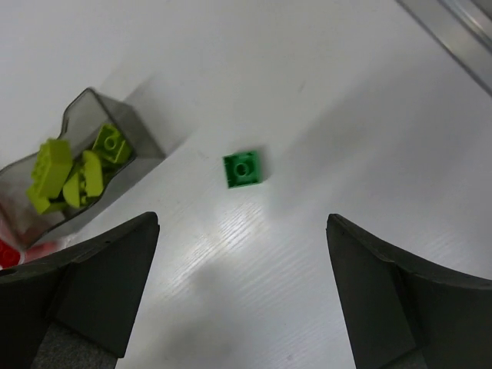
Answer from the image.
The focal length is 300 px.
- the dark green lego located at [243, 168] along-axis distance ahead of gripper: 11.9 centimeters
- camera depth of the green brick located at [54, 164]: 28.4 centimeters
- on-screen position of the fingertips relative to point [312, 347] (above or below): above
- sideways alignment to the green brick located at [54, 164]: left: 18.4 centimeters
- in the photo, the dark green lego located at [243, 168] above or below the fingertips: above
